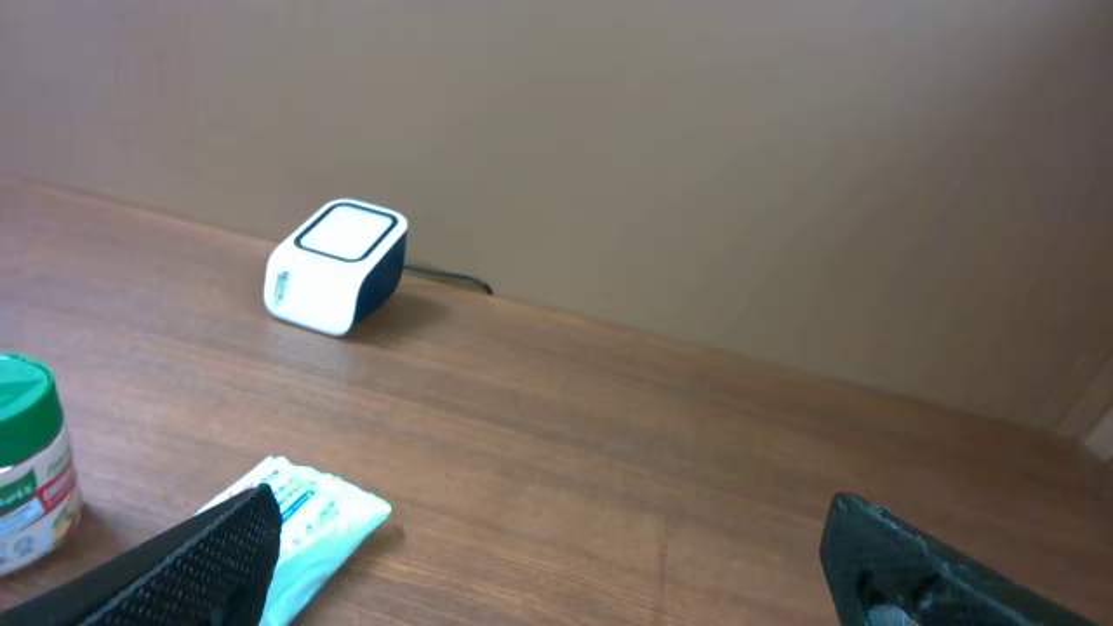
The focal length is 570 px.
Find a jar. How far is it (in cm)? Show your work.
Position in the image: (40, 494)
Edge pixels: (40, 364), (40, 557)
Size in pixels = 557 − 364 = 193 px
Real size ≈ 8.9 cm
Distance = focal length × real size ÷ size in pixels = 570 × 8.9 ÷ 193 = 26.3 cm
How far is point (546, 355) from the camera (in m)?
0.548
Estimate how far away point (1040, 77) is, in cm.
49.1
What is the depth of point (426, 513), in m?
0.341
